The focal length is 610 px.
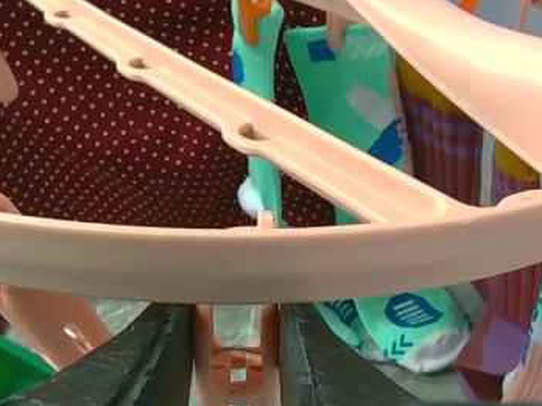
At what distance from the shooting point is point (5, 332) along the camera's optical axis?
0.723m

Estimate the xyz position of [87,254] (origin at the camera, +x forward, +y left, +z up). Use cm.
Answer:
(10.7, 3.2, -0.9)

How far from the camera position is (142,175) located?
601 millimetres

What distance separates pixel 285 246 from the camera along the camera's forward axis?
0.342ft

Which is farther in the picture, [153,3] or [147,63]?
[153,3]

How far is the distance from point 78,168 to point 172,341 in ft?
1.733

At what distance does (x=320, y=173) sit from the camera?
0.459ft

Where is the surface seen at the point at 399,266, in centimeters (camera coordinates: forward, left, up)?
(11.1, -2.3, -1.2)

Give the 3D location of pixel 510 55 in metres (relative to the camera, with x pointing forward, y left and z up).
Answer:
(0.148, -0.057, 0.035)

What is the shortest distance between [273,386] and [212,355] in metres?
0.017

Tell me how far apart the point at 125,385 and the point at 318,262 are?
40mm

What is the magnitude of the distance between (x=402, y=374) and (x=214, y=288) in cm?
48.1

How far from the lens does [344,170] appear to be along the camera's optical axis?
139 millimetres

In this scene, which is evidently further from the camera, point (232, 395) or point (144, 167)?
point (144, 167)

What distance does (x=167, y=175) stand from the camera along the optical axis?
0.600 metres

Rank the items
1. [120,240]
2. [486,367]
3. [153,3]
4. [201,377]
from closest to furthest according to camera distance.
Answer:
[120,240], [201,377], [486,367], [153,3]

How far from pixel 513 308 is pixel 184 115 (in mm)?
331

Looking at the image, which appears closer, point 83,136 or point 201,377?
point 201,377

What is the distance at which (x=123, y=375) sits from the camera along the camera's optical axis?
8.6cm

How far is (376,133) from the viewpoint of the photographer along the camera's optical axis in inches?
16.97

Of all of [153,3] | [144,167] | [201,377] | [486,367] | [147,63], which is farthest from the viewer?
[144,167]

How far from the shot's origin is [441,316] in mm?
559

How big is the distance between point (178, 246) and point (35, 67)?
496 mm
